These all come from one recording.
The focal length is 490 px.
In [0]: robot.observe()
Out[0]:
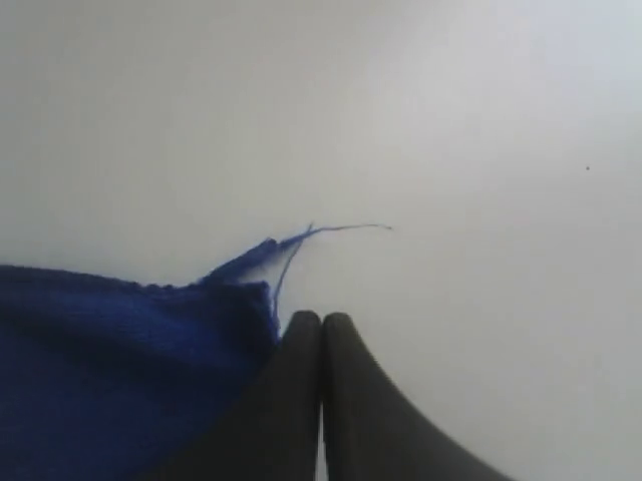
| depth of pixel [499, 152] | 18 centimetres. |
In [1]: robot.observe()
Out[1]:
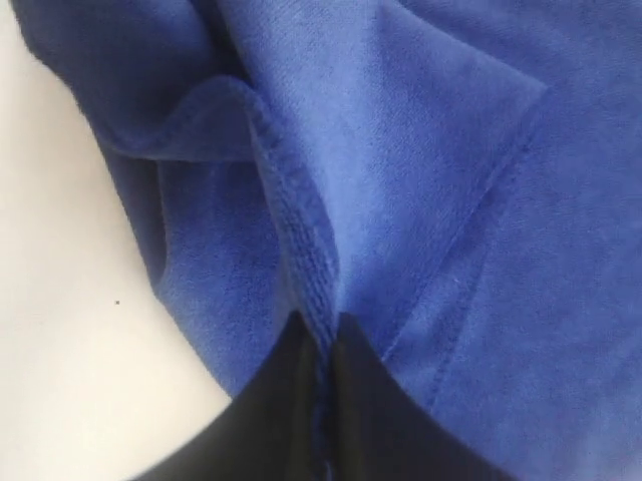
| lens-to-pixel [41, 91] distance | 22 centimetres. |
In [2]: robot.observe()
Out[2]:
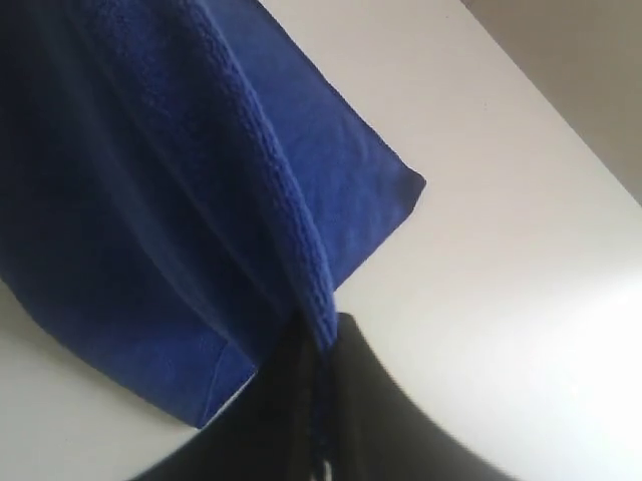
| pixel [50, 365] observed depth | 33 centimetres. |
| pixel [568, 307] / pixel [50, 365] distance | 47 centimetres. |
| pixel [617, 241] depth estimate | 57 centimetres. |
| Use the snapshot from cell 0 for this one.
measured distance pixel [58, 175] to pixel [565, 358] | 17 centimetres. |
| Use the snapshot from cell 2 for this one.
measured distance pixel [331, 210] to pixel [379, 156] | 8 centimetres. |
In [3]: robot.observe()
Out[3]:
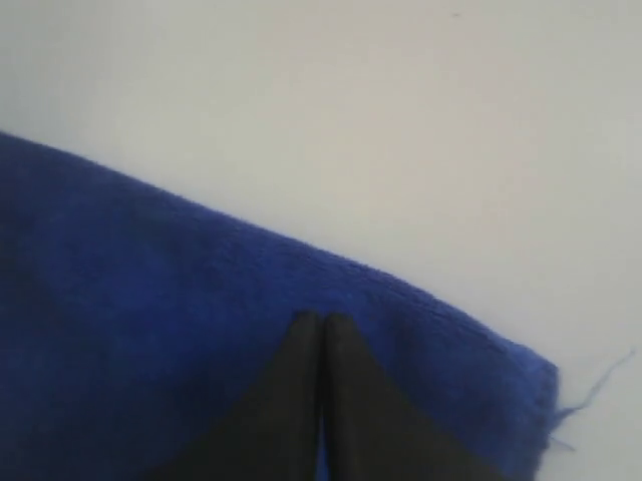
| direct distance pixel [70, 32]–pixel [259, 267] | 10 centimetres. |
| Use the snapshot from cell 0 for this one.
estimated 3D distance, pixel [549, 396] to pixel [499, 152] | 9 centimetres. |
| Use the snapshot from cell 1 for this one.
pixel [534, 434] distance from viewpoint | 21 centimetres. |
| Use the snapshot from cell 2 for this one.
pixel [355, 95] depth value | 50 centimetres. |
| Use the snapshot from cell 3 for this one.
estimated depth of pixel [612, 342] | 13 centimetres. |
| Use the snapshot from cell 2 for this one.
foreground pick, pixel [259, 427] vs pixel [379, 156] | Pixel [259, 427]. |
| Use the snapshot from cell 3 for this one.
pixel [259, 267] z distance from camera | 13 centimetres. |
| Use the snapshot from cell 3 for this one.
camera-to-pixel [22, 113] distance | 16 centimetres. |
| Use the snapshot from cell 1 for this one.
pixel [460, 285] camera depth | 21 centimetres. |
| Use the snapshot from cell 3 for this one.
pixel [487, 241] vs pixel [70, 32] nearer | Pixel [487, 241]. |
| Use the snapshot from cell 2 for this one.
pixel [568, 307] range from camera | 51 centimetres. |
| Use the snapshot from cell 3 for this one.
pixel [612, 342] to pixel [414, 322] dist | 5 centimetres. |
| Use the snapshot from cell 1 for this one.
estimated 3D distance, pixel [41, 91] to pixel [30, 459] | 17 centimetres. |
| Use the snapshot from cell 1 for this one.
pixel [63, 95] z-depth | 22 centimetres. |
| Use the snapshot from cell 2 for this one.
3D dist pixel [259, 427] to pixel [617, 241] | 61 centimetres. |
